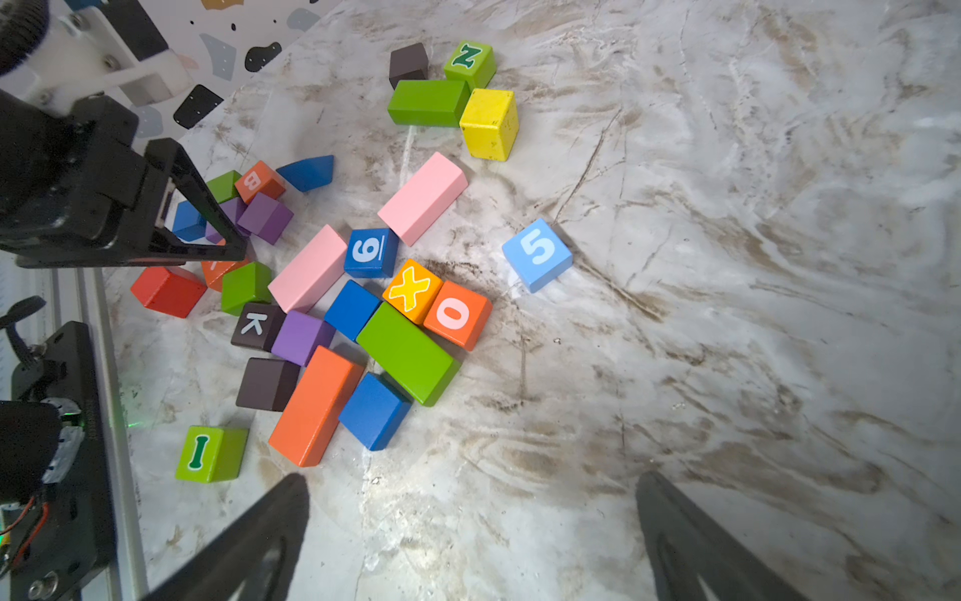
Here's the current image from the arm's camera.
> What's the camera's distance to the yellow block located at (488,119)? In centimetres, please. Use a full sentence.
The distance from the camera to the yellow block located at (488,119) is 21.5 centimetres.
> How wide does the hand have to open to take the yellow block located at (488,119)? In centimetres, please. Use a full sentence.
The estimated width of the yellow block located at (488,119) is 4.1 centimetres.
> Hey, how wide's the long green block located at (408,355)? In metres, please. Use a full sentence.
The long green block located at (408,355) has a width of 0.029 metres.
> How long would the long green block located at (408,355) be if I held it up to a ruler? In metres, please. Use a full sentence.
The overall length of the long green block located at (408,355) works out to 0.061 metres.
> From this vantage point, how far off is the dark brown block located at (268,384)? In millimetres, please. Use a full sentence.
The dark brown block located at (268,384) has a depth from the camera of 211 millimetres.
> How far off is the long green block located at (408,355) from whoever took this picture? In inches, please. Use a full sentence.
From the viewpoint of this photo, the long green block located at (408,355) is 7.6 inches away.
